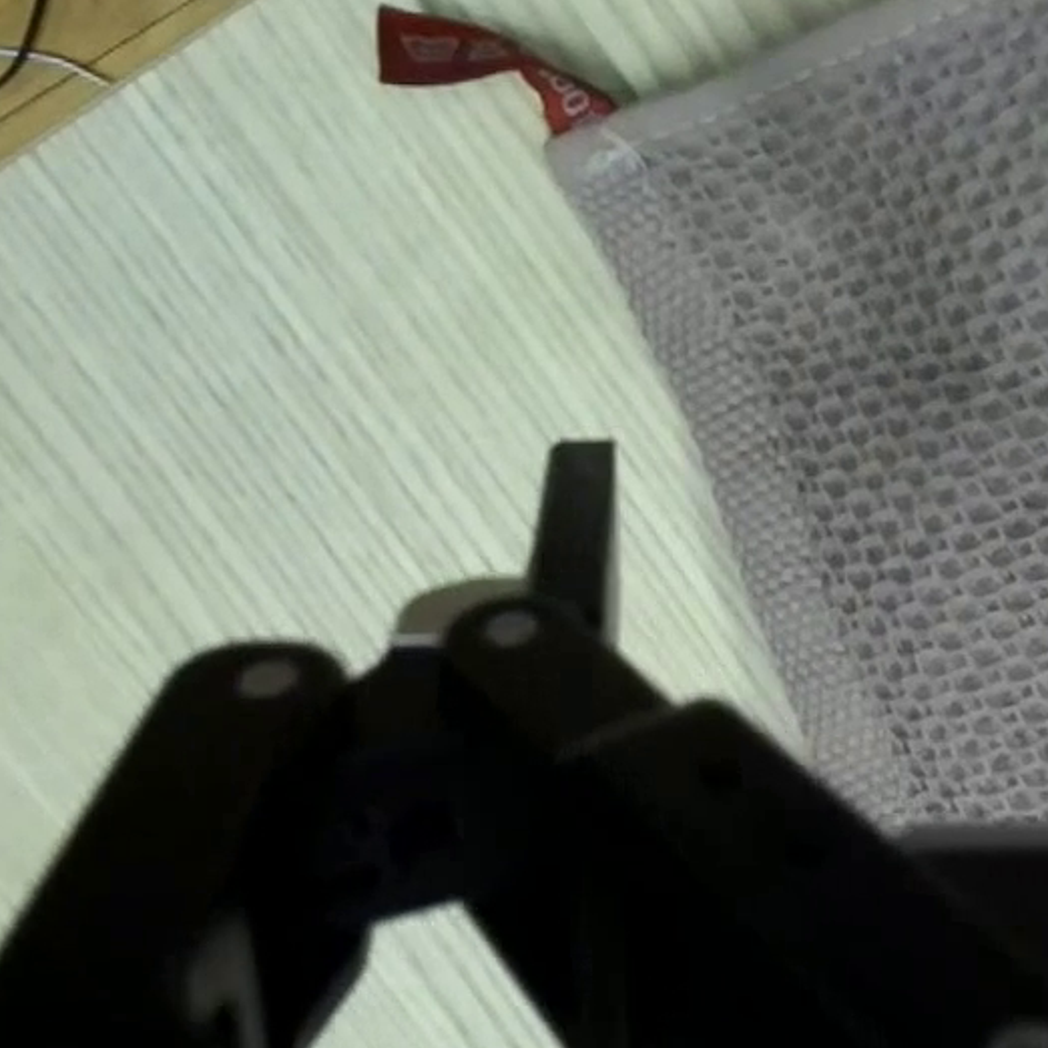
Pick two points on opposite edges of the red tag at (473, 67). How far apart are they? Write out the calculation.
Real size ≈ 4.2 cm
Opposite edges: (377, 38), (615, 111)
Apparent size = sqrt((615 - 377)^2 + (111 - 38)^2) = 249 px
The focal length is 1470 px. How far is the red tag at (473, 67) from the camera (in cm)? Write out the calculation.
Depth = focal length * real size / apparent size = 1470 * 4.2 / 249 = 24.8 cm
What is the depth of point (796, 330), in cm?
25.7
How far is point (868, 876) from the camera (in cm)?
8.2
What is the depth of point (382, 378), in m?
0.27
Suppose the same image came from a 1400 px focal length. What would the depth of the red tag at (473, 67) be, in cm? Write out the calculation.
Depth = focal length * real size / apparent size = 1400 * 4.2 / 249 = 23.6 cm
